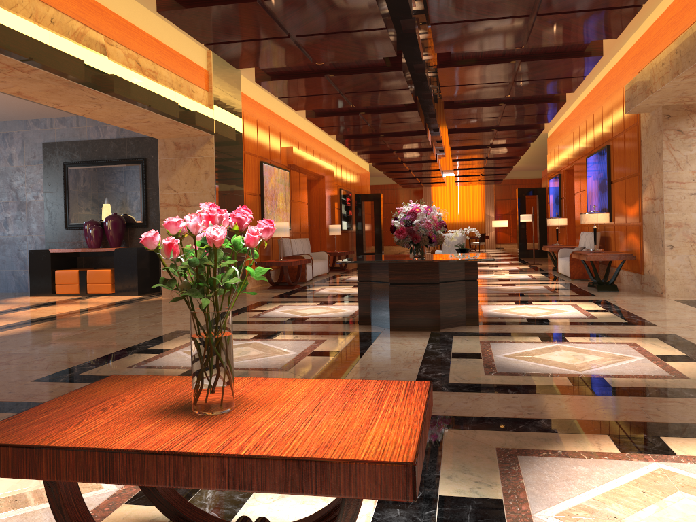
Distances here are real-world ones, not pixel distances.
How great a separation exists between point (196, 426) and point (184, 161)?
30.2 feet

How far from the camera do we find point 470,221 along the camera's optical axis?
33090mm

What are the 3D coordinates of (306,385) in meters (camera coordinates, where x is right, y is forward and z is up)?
(-0.13, 1.98, -0.49)

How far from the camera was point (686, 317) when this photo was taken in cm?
674

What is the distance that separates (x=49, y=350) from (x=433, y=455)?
432cm

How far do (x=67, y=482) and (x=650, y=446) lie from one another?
2.49 meters

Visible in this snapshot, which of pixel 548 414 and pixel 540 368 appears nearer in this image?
pixel 548 414

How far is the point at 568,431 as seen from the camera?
10.0ft

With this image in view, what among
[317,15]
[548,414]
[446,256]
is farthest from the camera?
[446,256]

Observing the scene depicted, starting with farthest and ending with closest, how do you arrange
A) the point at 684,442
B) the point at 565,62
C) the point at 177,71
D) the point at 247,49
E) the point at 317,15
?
the point at 177,71
the point at 565,62
the point at 247,49
the point at 317,15
the point at 684,442

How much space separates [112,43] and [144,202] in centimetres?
458

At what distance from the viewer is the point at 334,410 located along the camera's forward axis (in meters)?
1.69

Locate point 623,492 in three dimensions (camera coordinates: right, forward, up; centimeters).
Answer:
(107, 233, -99)

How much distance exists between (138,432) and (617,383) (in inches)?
133

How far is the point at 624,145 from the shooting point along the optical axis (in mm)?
10418

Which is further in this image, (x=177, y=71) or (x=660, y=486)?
(x=177, y=71)

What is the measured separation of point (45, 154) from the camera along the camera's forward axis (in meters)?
12.0

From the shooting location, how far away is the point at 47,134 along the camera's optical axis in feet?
39.3

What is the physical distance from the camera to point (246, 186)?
11762 millimetres

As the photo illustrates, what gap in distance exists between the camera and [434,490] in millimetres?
2395

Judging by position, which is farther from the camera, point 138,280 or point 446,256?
point 138,280

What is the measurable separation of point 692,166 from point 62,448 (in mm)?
9099

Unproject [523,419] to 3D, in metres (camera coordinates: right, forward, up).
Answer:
(0.95, 3.27, -0.99)
